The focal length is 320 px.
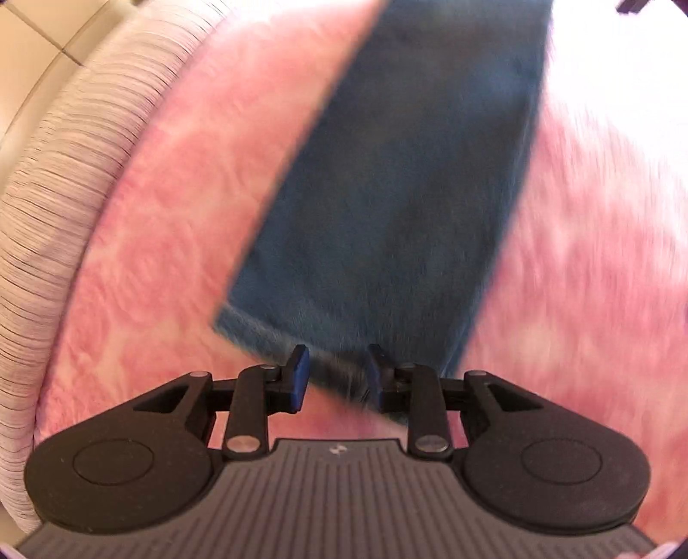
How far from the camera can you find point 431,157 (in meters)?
0.194

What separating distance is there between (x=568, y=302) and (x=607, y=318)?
2.7cm

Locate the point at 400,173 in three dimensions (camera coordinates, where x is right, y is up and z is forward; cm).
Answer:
(3.9, 7.1, 19.7)

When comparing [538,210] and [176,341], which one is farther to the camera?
[176,341]

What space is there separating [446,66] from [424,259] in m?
0.180

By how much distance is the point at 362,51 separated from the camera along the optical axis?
0.855 ft

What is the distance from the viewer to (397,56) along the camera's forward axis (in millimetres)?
240

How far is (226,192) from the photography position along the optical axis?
26.6cm

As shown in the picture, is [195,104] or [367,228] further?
[195,104]

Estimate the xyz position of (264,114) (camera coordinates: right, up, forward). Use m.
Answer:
(-0.077, 0.169, 0.284)

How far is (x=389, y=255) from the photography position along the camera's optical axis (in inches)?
7.09

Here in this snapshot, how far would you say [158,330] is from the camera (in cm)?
24.9

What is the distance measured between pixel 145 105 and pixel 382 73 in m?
0.349

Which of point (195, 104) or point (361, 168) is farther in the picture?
point (195, 104)

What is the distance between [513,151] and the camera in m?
0.176

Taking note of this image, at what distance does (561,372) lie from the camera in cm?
13.2

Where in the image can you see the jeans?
(396, 189)

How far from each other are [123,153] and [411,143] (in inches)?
15.57
